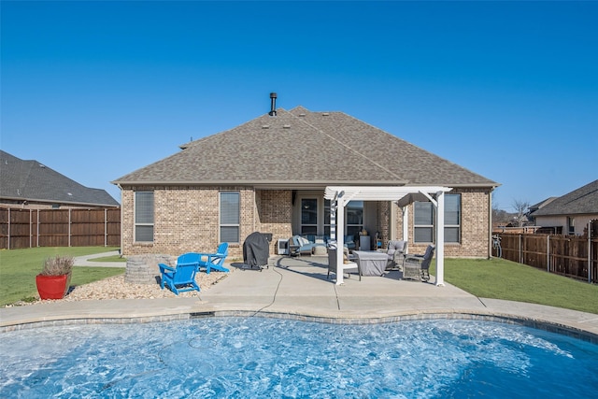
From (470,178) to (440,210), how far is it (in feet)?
21.5

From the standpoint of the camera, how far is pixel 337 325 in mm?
6508

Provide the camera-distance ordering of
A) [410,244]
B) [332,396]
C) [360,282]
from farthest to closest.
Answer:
[410,244] → [360,282] → [332,396]

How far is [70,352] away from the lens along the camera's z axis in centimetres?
559

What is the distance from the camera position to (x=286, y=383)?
4914mm

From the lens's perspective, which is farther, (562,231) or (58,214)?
(562,231)

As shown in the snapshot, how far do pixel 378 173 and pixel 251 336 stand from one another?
33.8ft

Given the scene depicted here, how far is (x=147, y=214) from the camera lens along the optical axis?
49.6 ft

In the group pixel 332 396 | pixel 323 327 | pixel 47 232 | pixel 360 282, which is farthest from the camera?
pixel 47 232

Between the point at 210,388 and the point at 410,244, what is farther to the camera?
the point at 410,244

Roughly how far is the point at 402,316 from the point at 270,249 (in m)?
9.77

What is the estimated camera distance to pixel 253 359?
18.3ft

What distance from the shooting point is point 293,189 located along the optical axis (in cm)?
1547

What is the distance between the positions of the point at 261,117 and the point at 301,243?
7824 mm

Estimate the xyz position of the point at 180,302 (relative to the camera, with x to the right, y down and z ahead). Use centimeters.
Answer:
(-248, 216, 761)

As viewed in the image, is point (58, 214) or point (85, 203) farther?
point (85, 203)

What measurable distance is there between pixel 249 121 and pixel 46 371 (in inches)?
606

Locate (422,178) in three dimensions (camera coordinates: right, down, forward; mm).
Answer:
(5317, -883, 15562)

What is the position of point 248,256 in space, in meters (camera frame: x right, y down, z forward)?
(-1.63, 1.83, 11.62)

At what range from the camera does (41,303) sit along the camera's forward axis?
24.7ft

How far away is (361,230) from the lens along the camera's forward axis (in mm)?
17188

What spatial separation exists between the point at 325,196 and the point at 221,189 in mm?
4790

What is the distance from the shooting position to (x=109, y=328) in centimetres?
645
